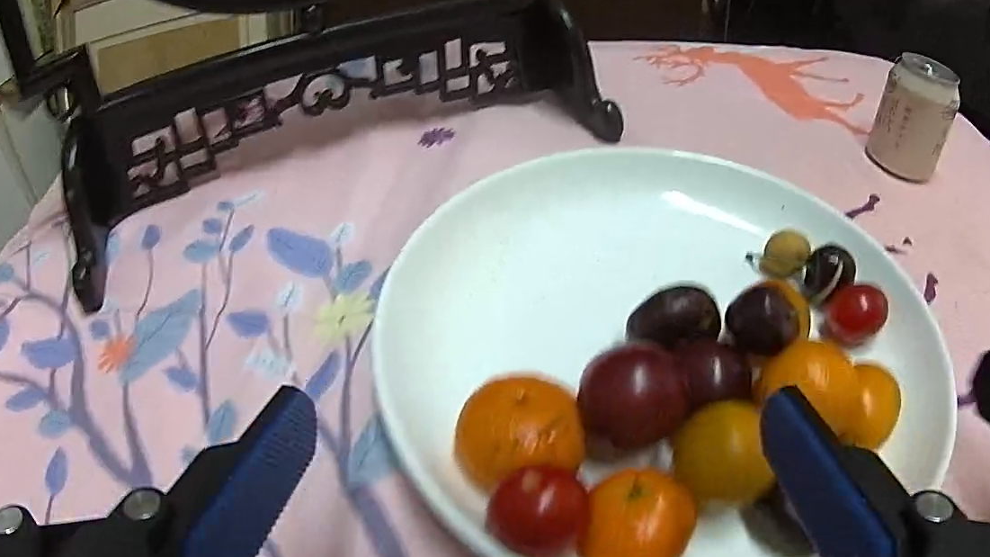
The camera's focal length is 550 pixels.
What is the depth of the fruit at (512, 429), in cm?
18.2
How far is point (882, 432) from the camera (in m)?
0.176
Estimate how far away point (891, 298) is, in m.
0.238
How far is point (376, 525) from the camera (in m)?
0.176
